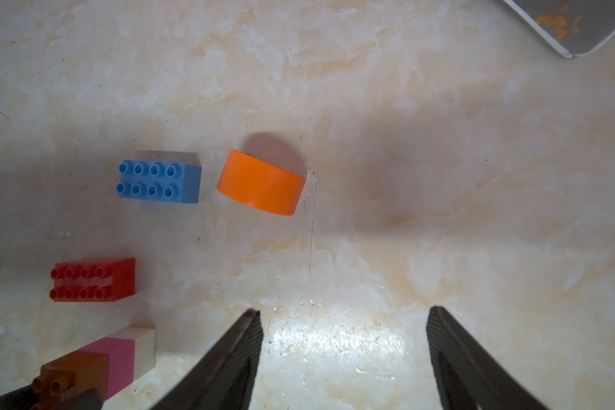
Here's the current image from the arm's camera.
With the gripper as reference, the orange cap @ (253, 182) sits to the left.
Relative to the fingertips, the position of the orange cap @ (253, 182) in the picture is higher.
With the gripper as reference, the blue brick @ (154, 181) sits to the left.
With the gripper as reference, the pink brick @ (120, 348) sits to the left.
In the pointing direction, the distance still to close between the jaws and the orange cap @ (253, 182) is 0.10 metres.
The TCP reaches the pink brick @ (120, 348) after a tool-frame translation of 0.18 metres left, 0.10 metres down and 0.06 metres forward.
